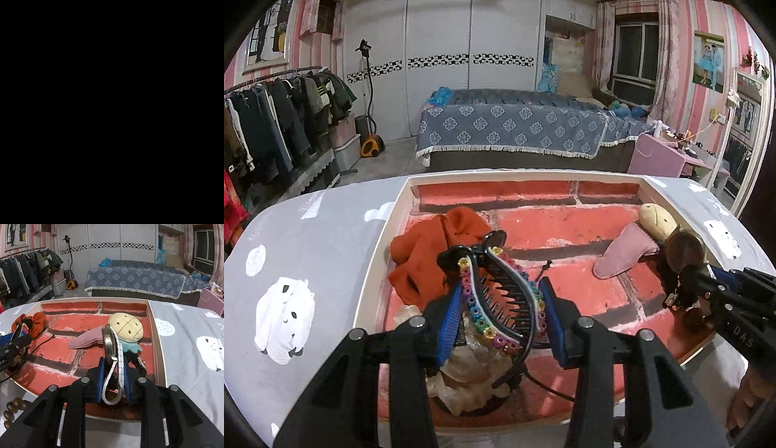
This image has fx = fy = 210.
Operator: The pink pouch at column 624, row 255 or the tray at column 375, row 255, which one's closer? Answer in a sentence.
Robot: The tray is the nearer one.
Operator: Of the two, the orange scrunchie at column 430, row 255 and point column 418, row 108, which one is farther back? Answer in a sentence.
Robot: The farther one is point column 418, row 108.
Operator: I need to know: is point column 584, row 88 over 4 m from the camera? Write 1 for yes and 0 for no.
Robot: 0
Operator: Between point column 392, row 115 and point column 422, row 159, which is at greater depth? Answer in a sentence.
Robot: It's point column 392, row 115.
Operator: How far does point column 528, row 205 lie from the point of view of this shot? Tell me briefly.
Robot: Somewhere near 0.252 m.
